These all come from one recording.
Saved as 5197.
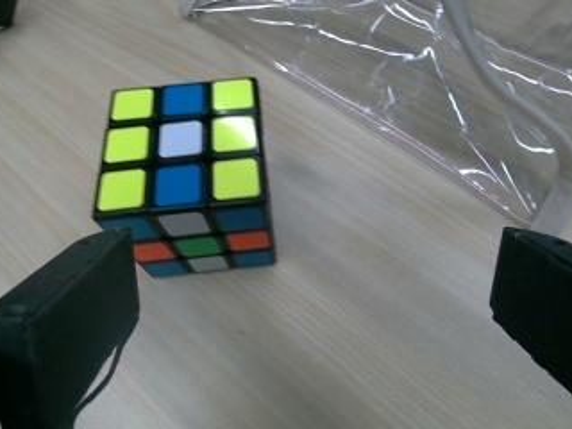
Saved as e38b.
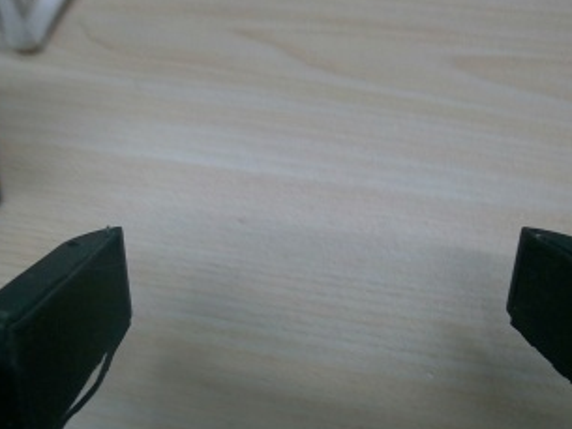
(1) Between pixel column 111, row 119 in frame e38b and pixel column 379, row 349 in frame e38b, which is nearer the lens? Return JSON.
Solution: {"value": "pixel column 379, row 349 in frame e38b"}
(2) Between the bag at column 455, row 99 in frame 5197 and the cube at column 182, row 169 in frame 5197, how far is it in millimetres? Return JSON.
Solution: {"value_mm": 159}
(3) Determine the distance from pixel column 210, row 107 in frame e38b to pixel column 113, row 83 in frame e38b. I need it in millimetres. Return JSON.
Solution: {"value_mm": 41}
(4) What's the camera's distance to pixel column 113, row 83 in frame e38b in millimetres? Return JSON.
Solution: {"value_mm": 154}
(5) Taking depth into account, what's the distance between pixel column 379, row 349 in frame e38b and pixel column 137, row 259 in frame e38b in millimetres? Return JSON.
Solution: {"value_mm": 72}
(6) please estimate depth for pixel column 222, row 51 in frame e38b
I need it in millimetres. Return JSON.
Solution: {"value_mm": 162}
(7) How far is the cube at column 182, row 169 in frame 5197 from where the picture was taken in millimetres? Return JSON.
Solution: {"value_mm": 128}
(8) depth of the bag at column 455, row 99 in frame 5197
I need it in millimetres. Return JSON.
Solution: {"value_mm": 213}
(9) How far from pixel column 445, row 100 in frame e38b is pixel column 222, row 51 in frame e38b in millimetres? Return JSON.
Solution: {"value_mm": 88}
